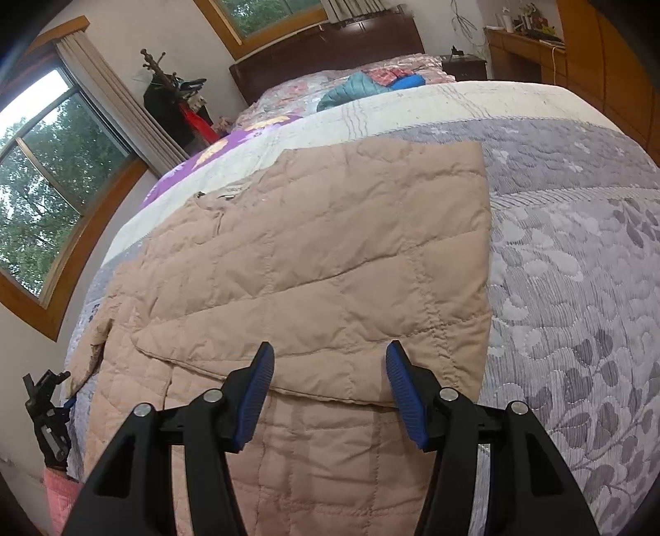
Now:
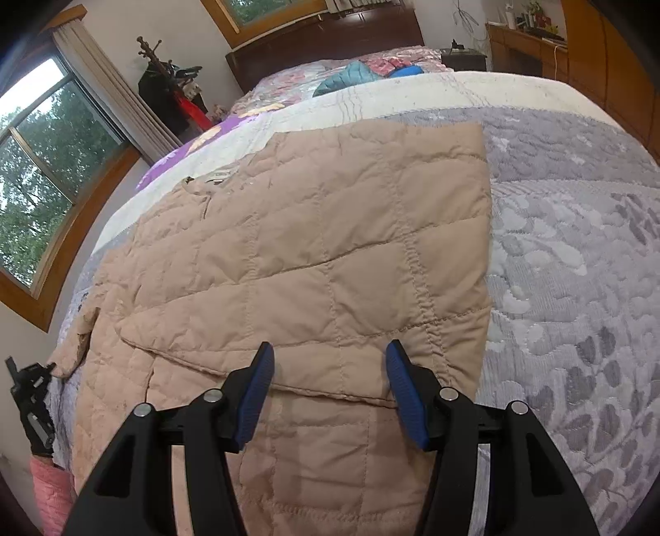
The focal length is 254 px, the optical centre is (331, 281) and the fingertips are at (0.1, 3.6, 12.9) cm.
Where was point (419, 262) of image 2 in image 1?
[425, 273]
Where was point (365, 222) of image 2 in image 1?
[374, 237]
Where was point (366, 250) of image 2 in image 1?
[376, 263]
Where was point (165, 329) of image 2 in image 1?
[184, 340]
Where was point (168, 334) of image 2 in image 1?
[189, 344]
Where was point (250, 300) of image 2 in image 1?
[268, 312]
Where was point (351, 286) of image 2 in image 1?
[361, 296]
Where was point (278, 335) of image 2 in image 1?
[293, 344]
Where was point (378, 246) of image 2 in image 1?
[386, 259]
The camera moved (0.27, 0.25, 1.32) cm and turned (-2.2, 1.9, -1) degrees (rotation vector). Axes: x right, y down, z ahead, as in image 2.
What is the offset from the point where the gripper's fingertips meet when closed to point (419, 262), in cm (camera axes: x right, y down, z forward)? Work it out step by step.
Match in image 1: (425, 273)
Lens distortion: small
Without the rotation = (425, 273) rotated by (2.2, -1.9, 1) degrees = (416, 265)
Shift in x = 416 − 419 = -3 px, too small to triangulate
Estimated depth ≈ 13.8 cm
Right of the camera ≈ 5.0 cm
Down from the camera ≈ -1.1 cm
From the fingertips = (right, down, depth) − fingertips = (5.0, -1.1, 13.8) − (0.1, 3.6, 12.9) = (4.9, -4.7, 0.9) cm
Between the fingers? no
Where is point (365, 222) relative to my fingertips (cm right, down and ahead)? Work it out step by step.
Match in image 1: (374, 237)
Lens distortion: small
Without the rotation = (374, 237) rotated by (2.2, -1.9, 1) degrees = (367, 228)
Shift in y = 228 − 222 = 6 px, too small to triangulate
Estimated depth ≈ 16.6 cm
Right of the camera = (x − centre x) × depth ÷ focal length = (365 − 331) × 16.6 ÷ 254 = 2.2 cm
Down from the camera = (y − centre y) × depth ÷ focal length = (222 − 281) × 16.6 ÷ 254 = -3.9 cm
From the fingertips = (right, down, depth) − fingertips = (2.2, -3.9, 16.6) − (0.1, 3.6, 12.9) = (2.1, -7.5, 3.7) cm
Between the fingers? no
